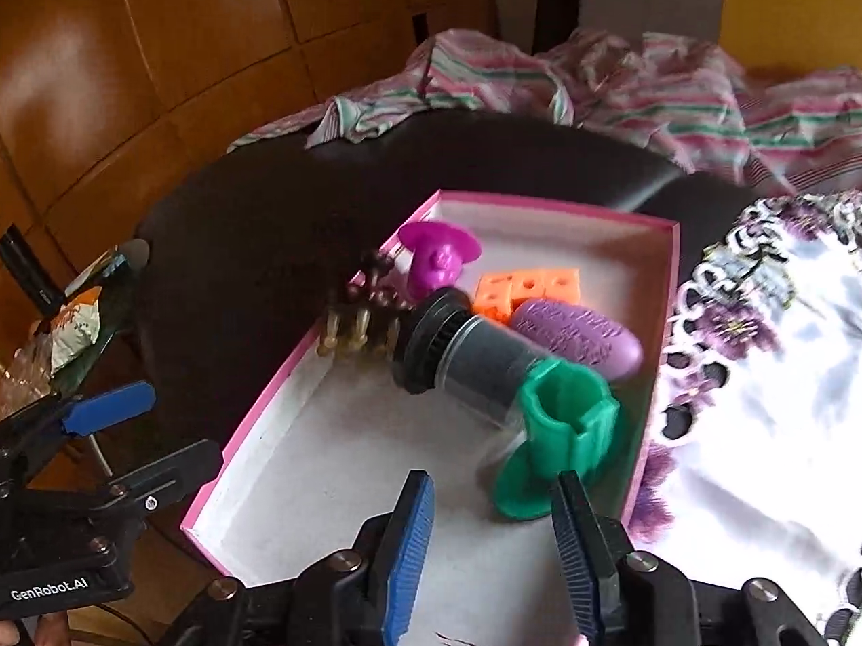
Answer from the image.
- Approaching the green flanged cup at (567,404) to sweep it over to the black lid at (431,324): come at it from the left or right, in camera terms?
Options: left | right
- right
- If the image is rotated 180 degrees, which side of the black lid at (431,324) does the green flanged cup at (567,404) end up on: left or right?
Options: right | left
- left
